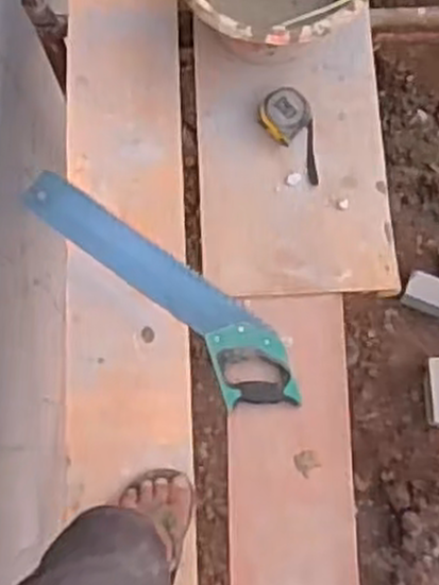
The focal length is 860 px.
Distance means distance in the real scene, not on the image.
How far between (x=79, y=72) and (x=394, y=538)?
1723mm

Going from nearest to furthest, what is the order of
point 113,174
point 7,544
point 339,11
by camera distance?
1. point 339,11
2. point 113,174
3. point 7,544

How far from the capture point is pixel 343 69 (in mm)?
1306

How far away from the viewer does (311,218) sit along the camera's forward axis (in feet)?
4.191

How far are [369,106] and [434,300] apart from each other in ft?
4.613

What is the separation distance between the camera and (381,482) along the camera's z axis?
251.9 centimetres

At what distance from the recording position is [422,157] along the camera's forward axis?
2.701 meters

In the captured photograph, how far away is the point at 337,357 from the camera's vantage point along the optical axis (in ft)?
4.110

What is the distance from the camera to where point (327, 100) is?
4.271 ft

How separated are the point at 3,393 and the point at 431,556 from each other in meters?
1.310

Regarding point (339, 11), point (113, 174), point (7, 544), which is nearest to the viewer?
point (339, 11)

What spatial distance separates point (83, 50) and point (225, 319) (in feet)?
1.508

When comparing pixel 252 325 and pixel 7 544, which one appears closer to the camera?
pixel 252 325

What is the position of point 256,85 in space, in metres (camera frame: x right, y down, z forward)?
(0.056, -0.316, 1.279)

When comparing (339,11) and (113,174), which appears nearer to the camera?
(339,11)

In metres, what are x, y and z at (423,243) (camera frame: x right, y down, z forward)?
(0.651, -0.156, 2.719)

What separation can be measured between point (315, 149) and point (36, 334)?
0.829 metres

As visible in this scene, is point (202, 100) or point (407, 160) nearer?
point (202, 100)

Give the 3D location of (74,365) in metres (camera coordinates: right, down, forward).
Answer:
(-0.198, 0.097, 1.219)

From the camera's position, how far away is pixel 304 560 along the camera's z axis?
1197 mm

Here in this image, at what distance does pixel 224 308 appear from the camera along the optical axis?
1246mm

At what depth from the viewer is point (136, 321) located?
4.080 ft

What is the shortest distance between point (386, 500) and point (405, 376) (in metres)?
0.353
